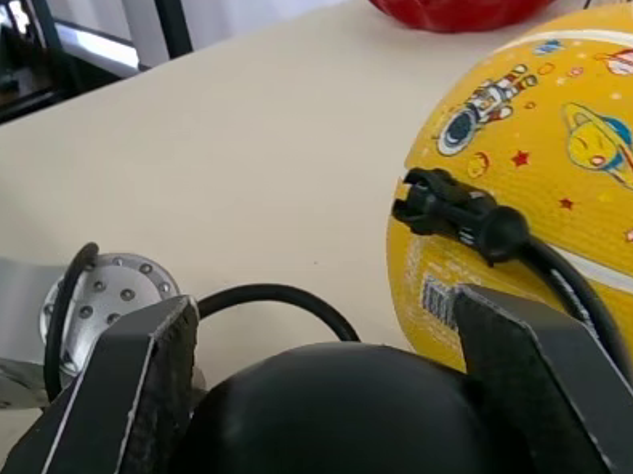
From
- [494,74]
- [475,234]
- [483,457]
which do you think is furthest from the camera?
[494,74]

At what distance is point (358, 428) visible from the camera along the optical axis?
0.233 ft

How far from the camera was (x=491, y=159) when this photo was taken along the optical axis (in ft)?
0.640

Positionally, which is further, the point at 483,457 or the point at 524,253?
the point at 524,253

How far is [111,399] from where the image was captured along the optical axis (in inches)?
2.52

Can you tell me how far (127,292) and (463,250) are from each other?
0.438ft

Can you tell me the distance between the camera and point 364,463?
0.068 metres

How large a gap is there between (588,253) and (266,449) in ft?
0.438

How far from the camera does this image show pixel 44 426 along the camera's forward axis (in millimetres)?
62

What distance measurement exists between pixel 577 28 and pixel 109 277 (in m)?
0.190

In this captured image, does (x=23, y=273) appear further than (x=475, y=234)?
Yes

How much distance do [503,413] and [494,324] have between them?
0.012 meters

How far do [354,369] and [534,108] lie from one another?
0.456ft

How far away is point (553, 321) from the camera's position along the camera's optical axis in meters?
0.078

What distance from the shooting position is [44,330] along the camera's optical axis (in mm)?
236

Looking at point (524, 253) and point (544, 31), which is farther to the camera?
point (544, 31)

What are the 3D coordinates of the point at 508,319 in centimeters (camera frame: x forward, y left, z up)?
(8.0, -2.4, -1.0)

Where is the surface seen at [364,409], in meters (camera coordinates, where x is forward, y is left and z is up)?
(0.073, -0.006, -0.020)

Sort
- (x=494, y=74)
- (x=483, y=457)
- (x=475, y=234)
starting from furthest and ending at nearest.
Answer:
(x=494, y=74), (x=475, y=234), (x=483, y=457)

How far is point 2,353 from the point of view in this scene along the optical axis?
0.759 feet

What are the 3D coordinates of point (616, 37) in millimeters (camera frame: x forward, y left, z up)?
(196, -88, 59)

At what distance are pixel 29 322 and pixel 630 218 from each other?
211mm

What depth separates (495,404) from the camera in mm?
82
